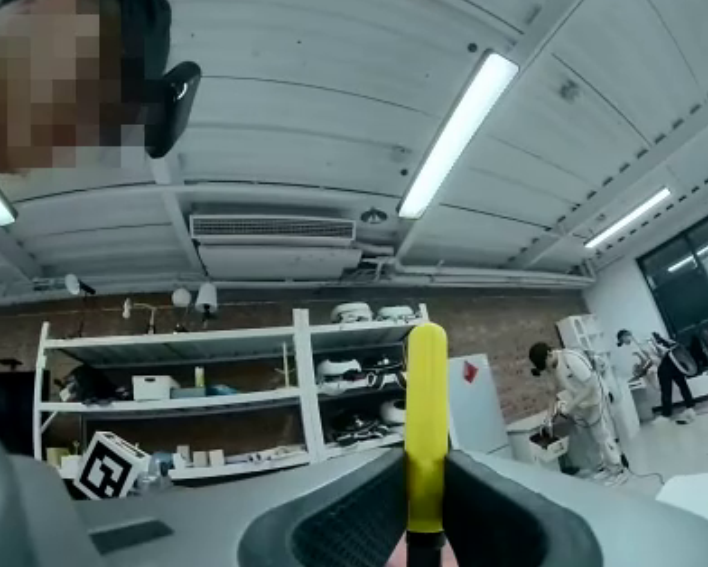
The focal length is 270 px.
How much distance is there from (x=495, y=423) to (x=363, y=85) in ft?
8.779

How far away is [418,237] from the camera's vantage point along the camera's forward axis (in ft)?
9.924

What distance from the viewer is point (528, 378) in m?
2.902

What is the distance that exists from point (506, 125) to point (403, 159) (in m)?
0.836

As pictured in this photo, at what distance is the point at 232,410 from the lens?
2182 millimetres

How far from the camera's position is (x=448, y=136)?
1.435 metres

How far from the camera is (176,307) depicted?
101.13 inches

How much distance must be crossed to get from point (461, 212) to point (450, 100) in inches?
50.30

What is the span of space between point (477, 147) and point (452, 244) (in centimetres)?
142.5

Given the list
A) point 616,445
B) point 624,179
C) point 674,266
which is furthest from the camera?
point 674,266

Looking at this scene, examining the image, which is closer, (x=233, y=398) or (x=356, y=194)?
(x=233, y=398)

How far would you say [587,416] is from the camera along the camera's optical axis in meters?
1.632

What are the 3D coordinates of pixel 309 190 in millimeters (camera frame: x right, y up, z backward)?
(-353, 714, -2139)

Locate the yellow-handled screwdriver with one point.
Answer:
(427,405)

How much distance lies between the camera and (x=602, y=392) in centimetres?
161.2

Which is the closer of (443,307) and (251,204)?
(251,204)

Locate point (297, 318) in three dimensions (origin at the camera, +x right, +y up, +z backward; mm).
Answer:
(-423, -253, -2047)

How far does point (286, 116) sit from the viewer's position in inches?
66.71
